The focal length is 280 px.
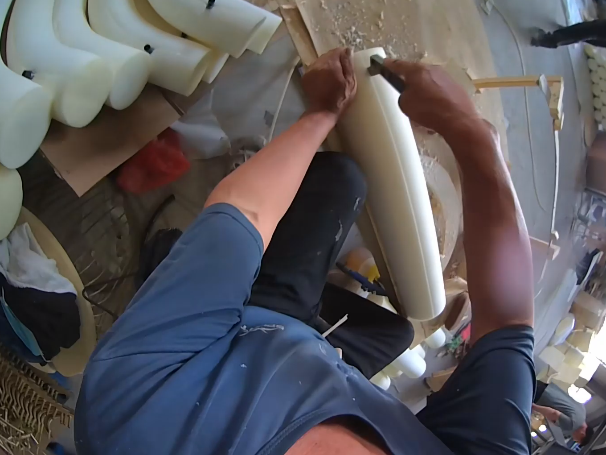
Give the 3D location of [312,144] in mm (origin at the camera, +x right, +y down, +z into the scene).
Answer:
(13, -125, 402)

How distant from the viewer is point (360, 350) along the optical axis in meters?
0.574

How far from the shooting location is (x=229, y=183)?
1.026 feet

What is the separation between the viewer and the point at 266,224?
34.0 cm

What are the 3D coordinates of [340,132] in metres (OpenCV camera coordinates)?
(0.067, -0.178, 0.490)

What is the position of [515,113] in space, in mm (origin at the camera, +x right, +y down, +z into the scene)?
(1258, -716, 1191)

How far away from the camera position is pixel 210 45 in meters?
0.525

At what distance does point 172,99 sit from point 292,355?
0.818 meters

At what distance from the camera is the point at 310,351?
296mm

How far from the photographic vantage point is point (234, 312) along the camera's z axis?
23.0cm

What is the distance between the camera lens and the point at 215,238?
248 millimetres

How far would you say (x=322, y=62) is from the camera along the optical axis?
0.388m

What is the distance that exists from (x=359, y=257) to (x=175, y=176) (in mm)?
745

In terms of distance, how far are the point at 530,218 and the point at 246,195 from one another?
2.230 m

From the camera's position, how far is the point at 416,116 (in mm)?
271

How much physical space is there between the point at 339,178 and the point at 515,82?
1.811 ft
